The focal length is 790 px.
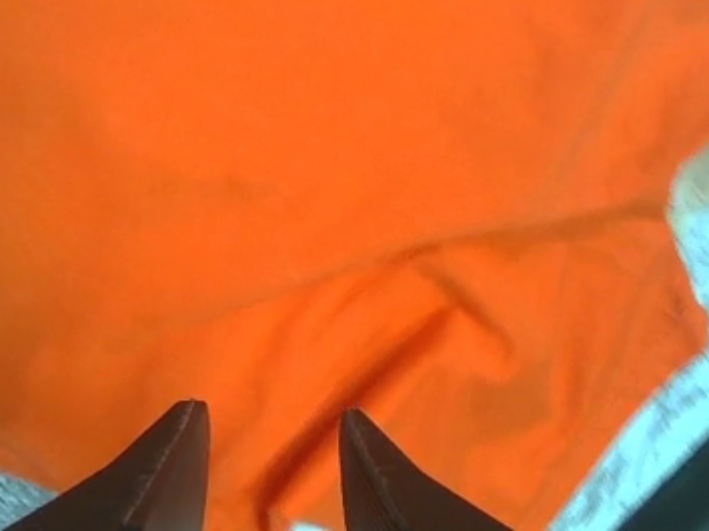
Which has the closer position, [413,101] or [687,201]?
[413,101]

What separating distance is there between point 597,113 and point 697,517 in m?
0.223

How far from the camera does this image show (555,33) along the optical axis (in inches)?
9.79

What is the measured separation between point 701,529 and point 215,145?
0.316m

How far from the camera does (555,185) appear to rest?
0.845 ft

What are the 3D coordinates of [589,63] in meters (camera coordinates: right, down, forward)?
(0.072, -0.062, 0.255)

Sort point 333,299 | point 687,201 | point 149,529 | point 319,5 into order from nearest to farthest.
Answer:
1. point 149,529
2. point 319,5
3. point 333,299
4. point 687,201

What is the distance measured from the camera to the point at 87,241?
19.6cm

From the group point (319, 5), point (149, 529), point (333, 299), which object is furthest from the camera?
point (333, 299)

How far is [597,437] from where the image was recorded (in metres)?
0.321

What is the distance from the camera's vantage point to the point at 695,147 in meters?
0.295

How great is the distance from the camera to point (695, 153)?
0.302 meters

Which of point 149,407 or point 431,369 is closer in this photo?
point 149,407

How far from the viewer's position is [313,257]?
22.1cm

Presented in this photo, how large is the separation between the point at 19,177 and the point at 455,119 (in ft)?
0.407

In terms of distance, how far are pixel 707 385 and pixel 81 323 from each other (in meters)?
0.273

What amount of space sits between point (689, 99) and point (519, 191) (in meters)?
0.082

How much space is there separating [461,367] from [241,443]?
7.7cm

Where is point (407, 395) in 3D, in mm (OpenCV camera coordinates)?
(17, 42, 251)

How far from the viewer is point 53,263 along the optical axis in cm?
19.4

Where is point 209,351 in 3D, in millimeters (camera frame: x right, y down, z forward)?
(-42, 25, 225)

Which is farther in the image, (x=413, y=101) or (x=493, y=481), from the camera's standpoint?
(x=493, y=481)

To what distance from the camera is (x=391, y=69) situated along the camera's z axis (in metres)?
0.226
